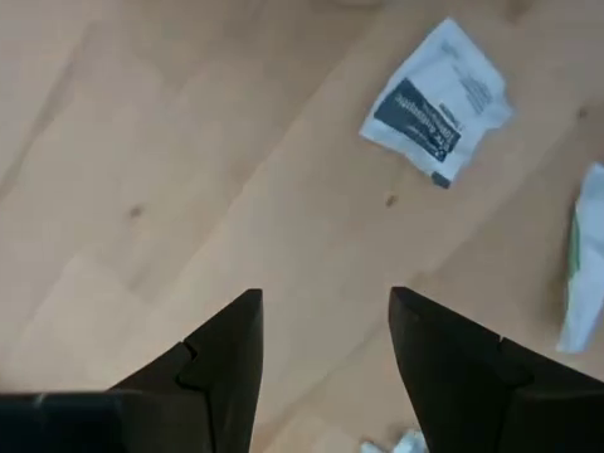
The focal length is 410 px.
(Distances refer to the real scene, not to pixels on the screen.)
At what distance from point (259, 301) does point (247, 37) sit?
121 millimetres

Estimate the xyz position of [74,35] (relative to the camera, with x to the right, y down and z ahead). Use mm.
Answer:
(-97, -81, 170)

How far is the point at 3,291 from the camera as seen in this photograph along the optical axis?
19.6 cm

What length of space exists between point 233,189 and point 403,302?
0.109 metres

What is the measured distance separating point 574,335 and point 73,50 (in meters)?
0.254

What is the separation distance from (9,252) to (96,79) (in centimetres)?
9.5

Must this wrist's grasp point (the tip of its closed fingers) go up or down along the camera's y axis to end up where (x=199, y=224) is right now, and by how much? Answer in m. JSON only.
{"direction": "up", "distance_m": 0.021}

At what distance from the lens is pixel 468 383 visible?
6.8 cm

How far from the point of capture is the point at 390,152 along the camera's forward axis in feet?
0.584

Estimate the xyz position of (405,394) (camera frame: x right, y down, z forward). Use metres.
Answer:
(0.052, 0.084, 0.204)

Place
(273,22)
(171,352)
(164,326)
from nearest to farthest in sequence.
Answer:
(171,352) → (273,22) → (164,326)

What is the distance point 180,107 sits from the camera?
0.176 m

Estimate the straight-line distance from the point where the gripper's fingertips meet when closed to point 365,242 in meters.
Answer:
0.082

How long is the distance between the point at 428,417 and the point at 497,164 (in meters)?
0.129

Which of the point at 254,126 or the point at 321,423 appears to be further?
the point at 321,423

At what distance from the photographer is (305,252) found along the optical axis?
189mm

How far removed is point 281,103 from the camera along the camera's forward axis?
174mm

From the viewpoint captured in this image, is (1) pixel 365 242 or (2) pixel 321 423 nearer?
(1) pixel 365 242

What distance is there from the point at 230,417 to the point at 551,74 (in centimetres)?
18.0

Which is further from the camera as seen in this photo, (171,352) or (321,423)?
(321,423)

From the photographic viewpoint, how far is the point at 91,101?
0.175 m

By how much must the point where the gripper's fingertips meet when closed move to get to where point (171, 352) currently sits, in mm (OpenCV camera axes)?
(-28, 2, -40)

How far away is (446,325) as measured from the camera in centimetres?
8.1

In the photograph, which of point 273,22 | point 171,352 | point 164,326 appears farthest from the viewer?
point 164,326

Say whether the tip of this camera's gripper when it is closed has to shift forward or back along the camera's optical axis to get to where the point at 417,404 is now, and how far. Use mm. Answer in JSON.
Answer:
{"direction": "back", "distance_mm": 20}

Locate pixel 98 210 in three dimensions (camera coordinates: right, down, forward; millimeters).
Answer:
(-95, -7, 186)

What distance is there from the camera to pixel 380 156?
0.179 m
